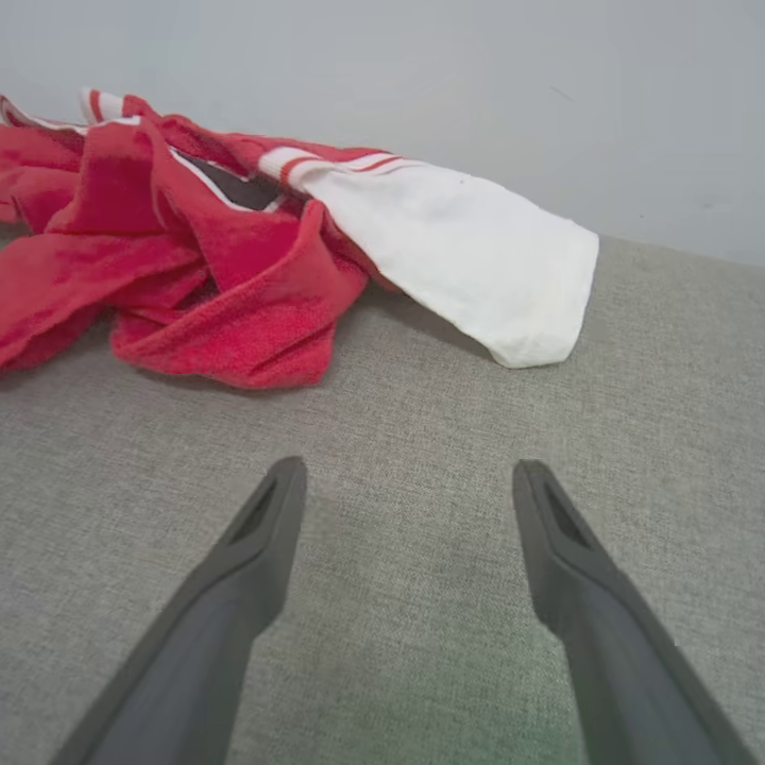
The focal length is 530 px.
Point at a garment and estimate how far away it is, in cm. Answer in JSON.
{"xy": [216, 232], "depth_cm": 17.1}
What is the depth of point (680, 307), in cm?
26.8
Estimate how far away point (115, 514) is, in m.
0.165
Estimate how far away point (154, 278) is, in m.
0.199
